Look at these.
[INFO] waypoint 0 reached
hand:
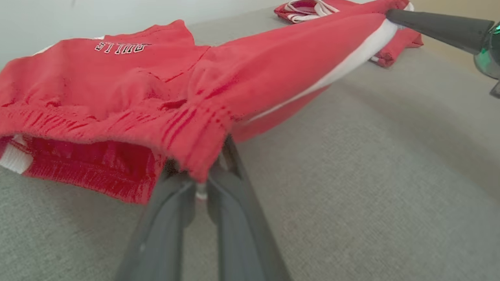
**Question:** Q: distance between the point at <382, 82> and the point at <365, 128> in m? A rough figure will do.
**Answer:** 0.14 m

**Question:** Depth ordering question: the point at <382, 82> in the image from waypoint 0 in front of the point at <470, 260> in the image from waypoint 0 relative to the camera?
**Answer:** No

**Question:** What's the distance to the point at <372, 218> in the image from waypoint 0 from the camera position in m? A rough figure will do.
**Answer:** 0.28 m

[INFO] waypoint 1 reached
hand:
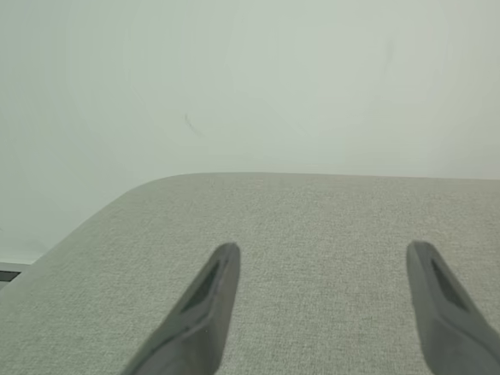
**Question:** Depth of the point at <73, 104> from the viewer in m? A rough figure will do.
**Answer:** 0.77 m

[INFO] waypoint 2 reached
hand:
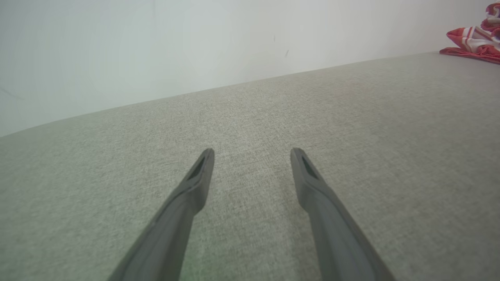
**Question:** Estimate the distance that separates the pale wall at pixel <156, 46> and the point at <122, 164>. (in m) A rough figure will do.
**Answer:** 0.34 m

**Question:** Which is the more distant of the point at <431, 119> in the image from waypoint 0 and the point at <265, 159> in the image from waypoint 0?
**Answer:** The point at <431, 119> in the image from waypoint 0

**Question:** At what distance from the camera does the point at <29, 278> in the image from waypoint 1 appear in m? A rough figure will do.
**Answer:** 0.39 m

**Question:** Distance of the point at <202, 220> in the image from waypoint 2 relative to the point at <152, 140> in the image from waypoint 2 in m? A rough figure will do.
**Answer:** 0.10 m

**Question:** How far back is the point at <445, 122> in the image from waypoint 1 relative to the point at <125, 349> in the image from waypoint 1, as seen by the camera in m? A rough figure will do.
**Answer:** 0.35 m

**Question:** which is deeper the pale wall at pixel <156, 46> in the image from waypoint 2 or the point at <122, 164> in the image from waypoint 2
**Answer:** The pale wall at pixel <156, 46> in the image from waypoint 2

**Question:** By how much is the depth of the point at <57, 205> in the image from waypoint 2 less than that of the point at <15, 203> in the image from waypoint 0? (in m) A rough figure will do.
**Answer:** 0.06 m

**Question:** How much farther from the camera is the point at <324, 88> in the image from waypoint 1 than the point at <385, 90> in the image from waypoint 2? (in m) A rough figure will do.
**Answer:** 0.44 m

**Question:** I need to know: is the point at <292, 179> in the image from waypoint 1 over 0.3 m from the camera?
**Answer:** Yes

